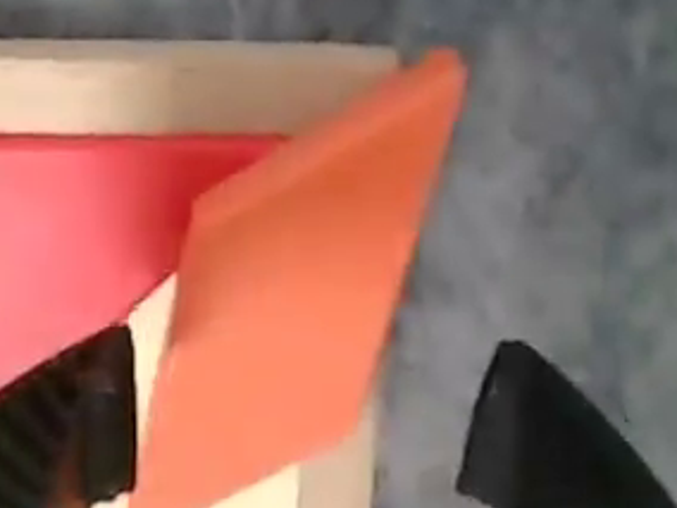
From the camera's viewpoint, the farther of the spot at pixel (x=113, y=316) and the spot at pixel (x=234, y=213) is the spot at pixel (x=113, y=316).
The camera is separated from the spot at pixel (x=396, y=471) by 159 mm.
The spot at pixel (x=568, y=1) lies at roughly 130 mm from the camera.
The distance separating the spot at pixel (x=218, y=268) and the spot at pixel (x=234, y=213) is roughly 7 mm.
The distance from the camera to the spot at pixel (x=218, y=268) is 111 mm.
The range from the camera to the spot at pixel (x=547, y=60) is 133 mm.
